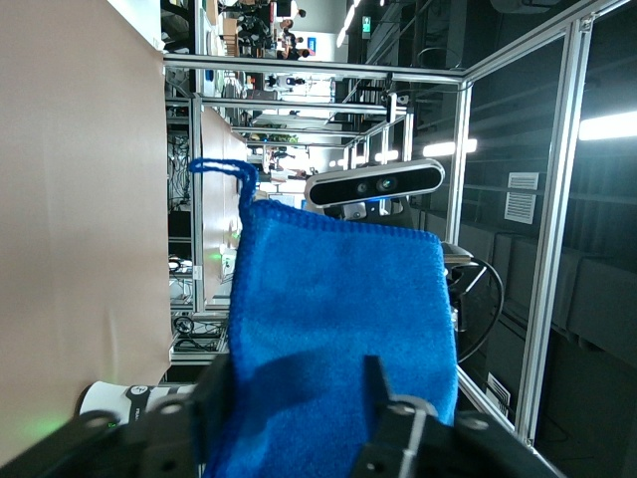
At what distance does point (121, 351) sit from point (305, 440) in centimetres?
112.5

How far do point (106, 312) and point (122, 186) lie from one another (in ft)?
1.144

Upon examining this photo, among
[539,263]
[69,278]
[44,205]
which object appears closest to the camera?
[44,205]

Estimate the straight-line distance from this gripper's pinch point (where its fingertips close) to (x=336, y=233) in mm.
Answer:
70

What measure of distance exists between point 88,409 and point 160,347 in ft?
1.934

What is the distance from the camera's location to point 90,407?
0.867 meters

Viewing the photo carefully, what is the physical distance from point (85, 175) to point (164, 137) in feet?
2.041

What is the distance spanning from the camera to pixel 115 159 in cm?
103.3

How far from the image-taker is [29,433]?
27.37 inches

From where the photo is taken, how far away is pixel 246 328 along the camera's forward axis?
0.498 feet

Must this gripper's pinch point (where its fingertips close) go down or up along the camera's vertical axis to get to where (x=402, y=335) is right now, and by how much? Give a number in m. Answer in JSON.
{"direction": "up", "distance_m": 0.023}

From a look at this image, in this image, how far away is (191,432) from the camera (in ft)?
0.354

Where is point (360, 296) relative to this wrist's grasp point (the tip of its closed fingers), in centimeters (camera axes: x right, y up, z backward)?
(2.7, 3.9, -0.5)

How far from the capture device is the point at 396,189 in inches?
11.51

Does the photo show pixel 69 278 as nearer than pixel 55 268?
No

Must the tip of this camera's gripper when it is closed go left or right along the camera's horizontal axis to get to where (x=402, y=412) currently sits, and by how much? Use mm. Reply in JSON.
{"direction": "right", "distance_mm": 34}

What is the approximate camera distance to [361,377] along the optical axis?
0.515 ft

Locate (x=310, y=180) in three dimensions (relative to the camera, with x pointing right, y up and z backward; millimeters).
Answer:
(-9, 48, -295)

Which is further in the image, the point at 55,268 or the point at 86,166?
the point at 86,166

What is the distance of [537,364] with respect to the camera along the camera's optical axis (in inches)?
38.60

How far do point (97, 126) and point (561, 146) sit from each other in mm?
1126

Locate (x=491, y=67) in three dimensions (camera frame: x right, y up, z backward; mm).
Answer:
(538, 558, -1214)

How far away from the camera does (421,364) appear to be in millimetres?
161

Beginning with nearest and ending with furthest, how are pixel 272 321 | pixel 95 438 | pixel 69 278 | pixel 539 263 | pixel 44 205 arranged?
1. pixel 95 438
2. pixel 272 321
3. pixel 44 205
4. pixel 69 278
5. pixel 539 263

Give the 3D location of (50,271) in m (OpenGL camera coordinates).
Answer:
(-0.531, -0.055, -0.748)

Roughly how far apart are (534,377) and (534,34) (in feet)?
2.954
